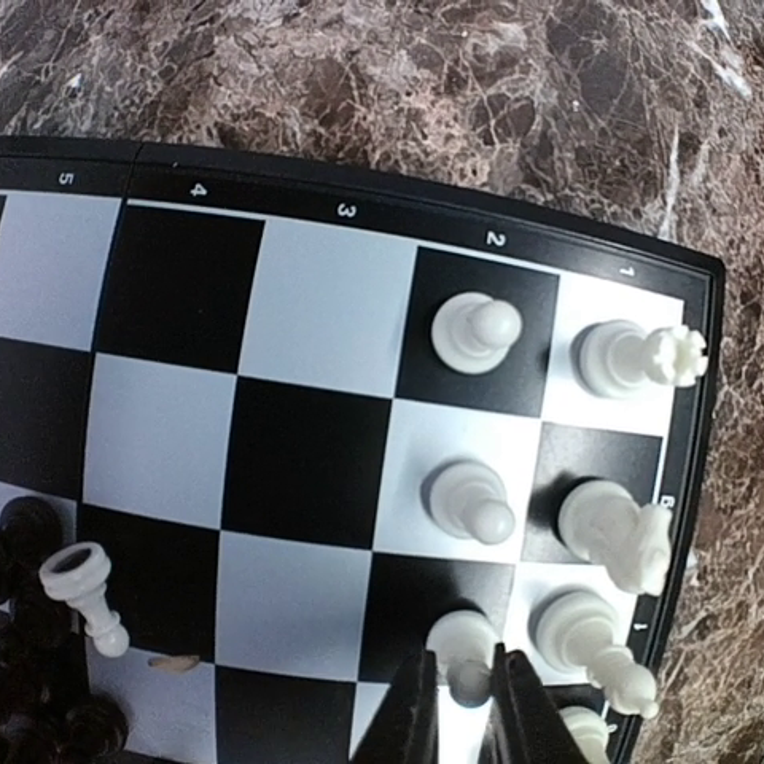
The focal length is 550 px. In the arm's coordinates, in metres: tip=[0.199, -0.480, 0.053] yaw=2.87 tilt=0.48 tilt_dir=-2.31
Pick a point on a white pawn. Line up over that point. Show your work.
White pawn: at (75, 573)
Where the gripper would land: (450, 643)
Error right in the picture: about -0.074 m
Error up in the picture: about 0.020 m
Picture right, in the arm's axes = (cos(yaw), sin(yaw)) = (cos(2.87), sin(2.87)) = (-0.963, 0.268)
Picture up, in the arm's axes = (-sin(yaw), cos(yaw)) = (-0.268, -0.963)
Move = error right * picture right + error up * picture up = -0.074 * (-0.963, 0.268) + 0.020 * (-0.268, -0.963) = (0.066, -0.039) m
Target = tip + move = (0.199, -0.480) + (0.066, -0.039) = (0.265, -0.519) m
Length of the move = sqrt(0.066^2 + (-0.039)^2) = 0.077 m
Lined up already (within 0.02 m)? 0.077 >= 0.02, so no
